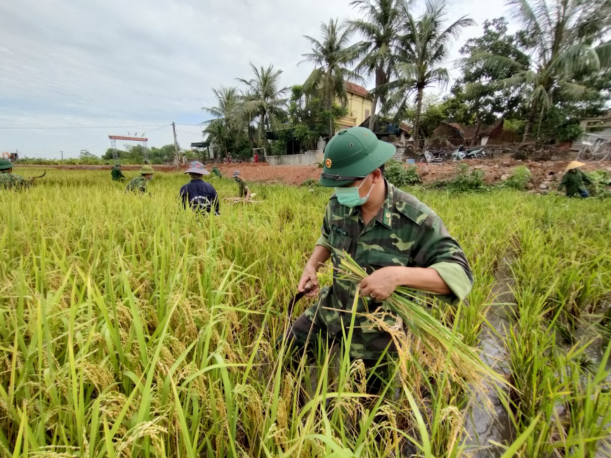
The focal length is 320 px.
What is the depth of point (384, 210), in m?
1.251
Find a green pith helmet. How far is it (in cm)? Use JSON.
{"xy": [353, 156], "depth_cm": 114.9}
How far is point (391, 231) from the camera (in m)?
1.257
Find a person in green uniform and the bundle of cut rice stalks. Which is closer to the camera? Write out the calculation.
Person in green uniform: at (375, 250), depth ≈ 128.7 cm
Bundle of cut rice stalks: at (427, 333), depth ≈ 106.5 cm
Compare the depths: 106.5 < 128.7
Answer: bundle of cut rice stalks
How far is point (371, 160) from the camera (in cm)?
115.4
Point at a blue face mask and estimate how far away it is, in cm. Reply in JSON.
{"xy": [352, 195], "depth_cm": 122.9}
